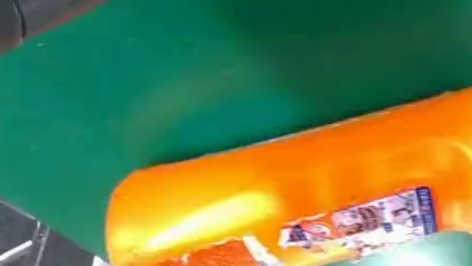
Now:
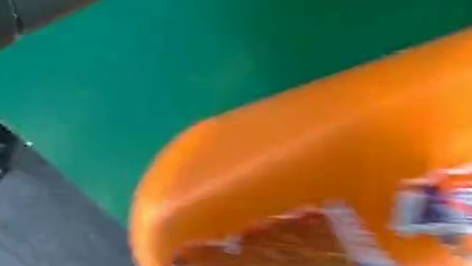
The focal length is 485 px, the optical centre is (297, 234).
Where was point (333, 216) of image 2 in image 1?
[245, 241]
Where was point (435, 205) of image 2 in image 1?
[299, 233]
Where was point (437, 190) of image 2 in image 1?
[299, 226]
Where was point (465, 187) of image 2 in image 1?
[313, 224]
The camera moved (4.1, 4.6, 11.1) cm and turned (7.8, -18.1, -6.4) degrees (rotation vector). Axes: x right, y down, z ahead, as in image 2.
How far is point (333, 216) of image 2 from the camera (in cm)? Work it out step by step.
In image 1: (245, 241)
Lens distortion: small
Without the rotation = (245, 241) rotated by (-7.8, 18.1, 6.4) degrees = (396, 311)
Shift in y = 311 - 216 = 95 px
Pixels from centre = 311 - 234 = 77 px
Depth = (focal length * move down - pixels from centre * move ahead) / shift = (485 * 4.6 - 77 * 11.1) / 95 = (2231 - 854.7) / 95 = 1376.3 / 95 = 14.5 cm
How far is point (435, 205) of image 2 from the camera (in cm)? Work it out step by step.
In image 1: (299, 233)
Lens distortion: small
Without the rotation = (299, 233) rotated by (-7.8, 18.1, 6.4) degrees = (455, 311)
Shift in y = 311 - 205 = 106 px
Pixels from centre = 311 - 234 = 77 px
Depth = (focal length * move down - pixels from centre * move ahead) / shift = (485 * 4.6 - 77 * 11.1) / 106 = (2231 - 854.7) / 106 = 1376.3 / 106 = 13.0 cm
